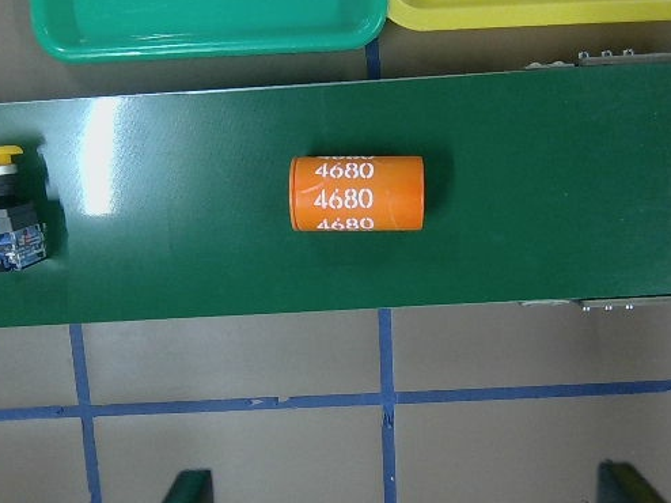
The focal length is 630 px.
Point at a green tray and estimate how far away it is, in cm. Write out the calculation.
Pixel: (561, 171)
Edge pixels: (303, 86), (313, 309)
Apparent size = √((313 − 303)² + (309 − 86)²) = 223 px
True size ≈ 14.6 cm
Depth = focal length × true size ÷ apparent size = 630 × 14.6 ÷ 223 = 41.2 cm
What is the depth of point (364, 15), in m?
0.44
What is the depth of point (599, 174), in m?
0.41
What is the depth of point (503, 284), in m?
0.42
